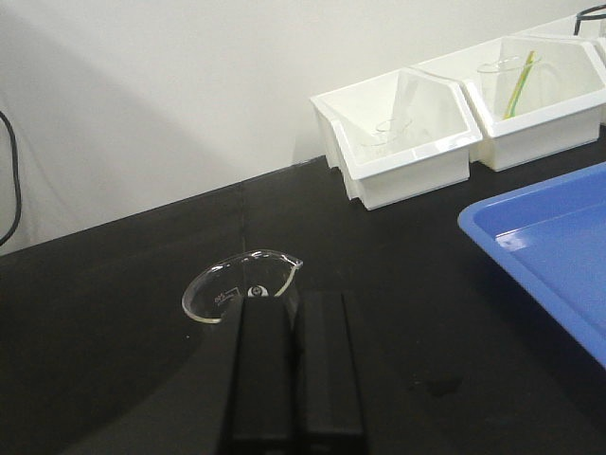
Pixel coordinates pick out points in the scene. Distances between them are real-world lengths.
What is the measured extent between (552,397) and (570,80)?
43.0cm

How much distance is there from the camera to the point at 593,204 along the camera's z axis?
1.449 feet

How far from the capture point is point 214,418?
2.73 inches

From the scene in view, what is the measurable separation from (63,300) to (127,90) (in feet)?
1.106

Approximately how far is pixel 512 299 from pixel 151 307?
0.358 metres

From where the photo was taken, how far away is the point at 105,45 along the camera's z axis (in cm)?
71.2

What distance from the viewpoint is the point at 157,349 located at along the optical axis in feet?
1.438

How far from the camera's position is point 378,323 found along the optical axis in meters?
0.384

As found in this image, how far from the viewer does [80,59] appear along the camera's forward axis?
0.715 m

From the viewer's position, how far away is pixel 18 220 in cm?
73.5

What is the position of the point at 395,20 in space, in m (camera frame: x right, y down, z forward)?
(0.156, -0.302, 0.744)

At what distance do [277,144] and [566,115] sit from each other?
429 millimetres

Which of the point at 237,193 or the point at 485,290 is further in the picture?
the point at 237,193

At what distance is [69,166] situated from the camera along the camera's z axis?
0.770 metres

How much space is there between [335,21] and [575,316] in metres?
0.581

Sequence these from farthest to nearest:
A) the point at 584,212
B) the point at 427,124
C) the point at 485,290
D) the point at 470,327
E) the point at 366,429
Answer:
the point at 427,124 → the point at 584,212 → the point at 485,290 → the point at 470,327 → the point at 366,429

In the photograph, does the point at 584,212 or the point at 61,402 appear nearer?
the point at 61,402

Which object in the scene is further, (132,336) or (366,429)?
(132,336)

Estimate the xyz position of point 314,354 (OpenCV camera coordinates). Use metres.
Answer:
(0.003, 0.027, 0.088)

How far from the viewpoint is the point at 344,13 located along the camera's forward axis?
73.2cm

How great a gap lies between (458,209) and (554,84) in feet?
0.758

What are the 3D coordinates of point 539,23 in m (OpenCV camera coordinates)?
(0.396, -0.308, 0.773)

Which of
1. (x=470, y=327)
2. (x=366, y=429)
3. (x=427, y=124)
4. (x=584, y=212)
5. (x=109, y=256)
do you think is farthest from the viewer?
(x=109, y=256)
